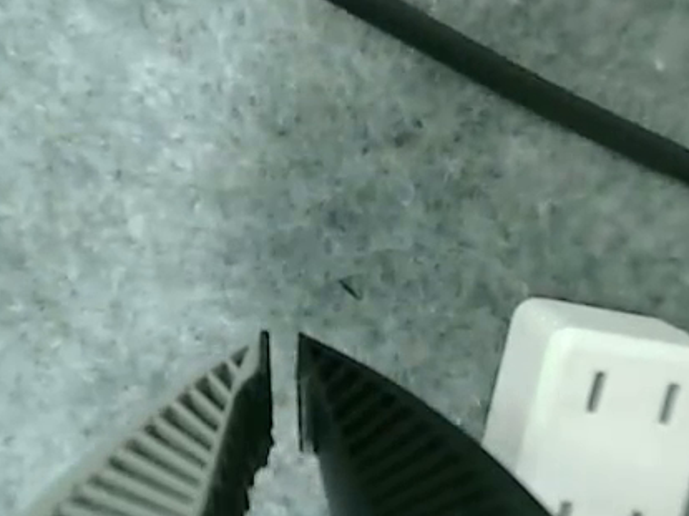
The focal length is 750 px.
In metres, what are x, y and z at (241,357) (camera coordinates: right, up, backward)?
(-0.016, -0.015, -0.115)

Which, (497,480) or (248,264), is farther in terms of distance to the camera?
(248,264)

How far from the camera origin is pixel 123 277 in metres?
0.13

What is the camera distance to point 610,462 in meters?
0.12

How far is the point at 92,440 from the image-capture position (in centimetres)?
13.6

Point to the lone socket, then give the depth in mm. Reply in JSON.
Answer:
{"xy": [605, 433], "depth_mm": 118}

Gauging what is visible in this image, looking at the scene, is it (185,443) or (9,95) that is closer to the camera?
(185,443)

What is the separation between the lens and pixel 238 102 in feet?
0.40

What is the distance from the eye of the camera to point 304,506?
0.14 meters

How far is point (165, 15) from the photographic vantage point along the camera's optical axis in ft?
0.39

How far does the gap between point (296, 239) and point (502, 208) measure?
0.118 ft

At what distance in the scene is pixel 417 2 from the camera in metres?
0.12

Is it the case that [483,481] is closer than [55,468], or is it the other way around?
[483,481]

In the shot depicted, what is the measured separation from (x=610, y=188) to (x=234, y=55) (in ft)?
0.22

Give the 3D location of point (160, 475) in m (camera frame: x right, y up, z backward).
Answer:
(-0.022, -0.026, -0.091)

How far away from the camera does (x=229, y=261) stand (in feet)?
0.42

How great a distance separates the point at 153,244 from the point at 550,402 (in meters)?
0.07

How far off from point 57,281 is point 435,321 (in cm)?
6.6
